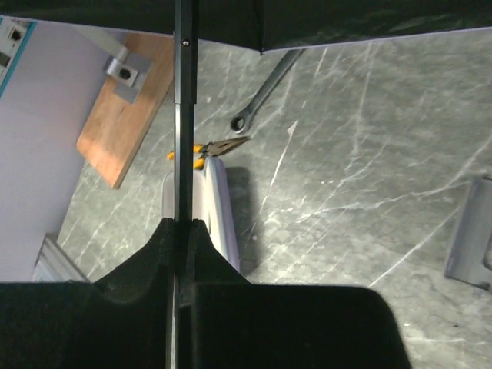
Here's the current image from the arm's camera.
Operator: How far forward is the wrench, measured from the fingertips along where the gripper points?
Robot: ~33.9 centimeters
